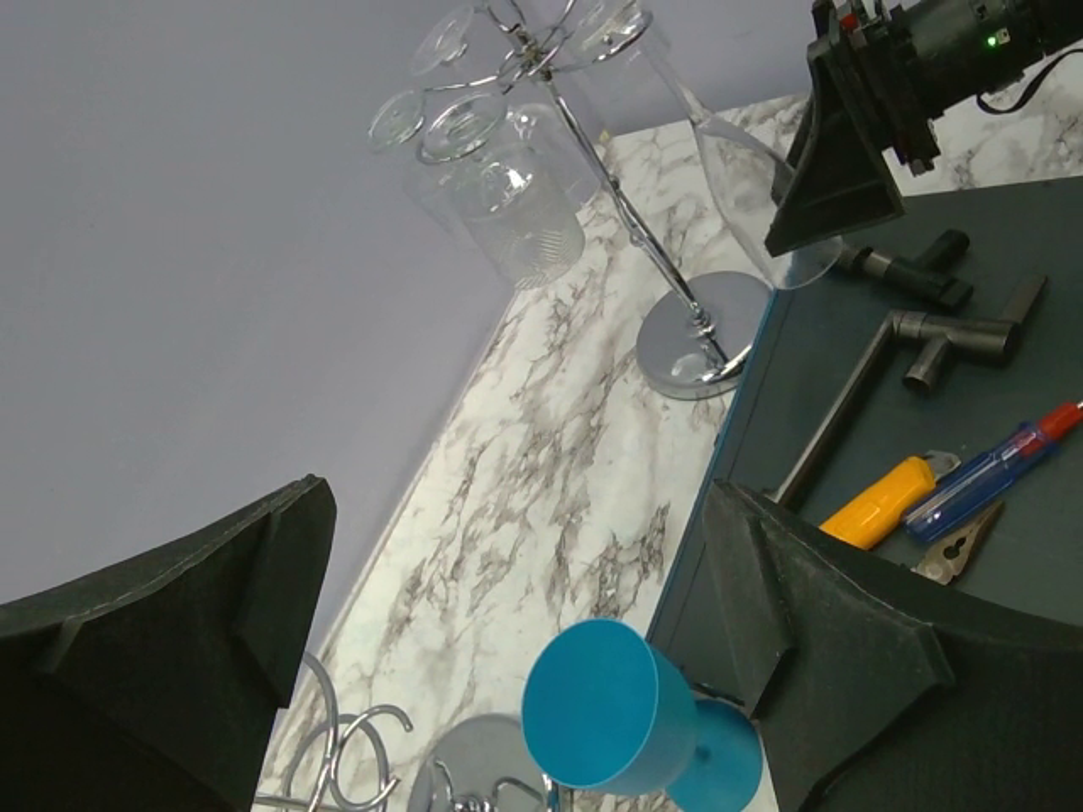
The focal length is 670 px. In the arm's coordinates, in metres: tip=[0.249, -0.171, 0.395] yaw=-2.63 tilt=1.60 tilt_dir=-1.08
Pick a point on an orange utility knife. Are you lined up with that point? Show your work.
Orange utility knife: pixel (870, 516)
Where the gripper would land if lowered straight down: (879, 805)
Error right in the image ≈ 0.055 m
Error up in the image ≈ 0.146 m
Image right, in the arm's axes = (cos(yaw), sin(yaw)) = (cos(-2.63), sin(-2.63)) = (-0.872, -0.490)
Image up, in the arm's axes = (-sin(yaw), cos(yaw)) = (0.490, -0.872)
Move = error right · image right + error up · image up = 0.055 · (-0.872, -0.490) + 0.146 · (0.490, -0.872) = (0.024, -0.154) m
New position = tip + move = (0.249, -0.171) + (0.024, -0.154) = (0.273, -0.325) m
Distance to move = √(0.024² + (-0.154)²) = 0.156 m
Lined up (within 0.02 m)? 0.156 ≥ 0.02, so no
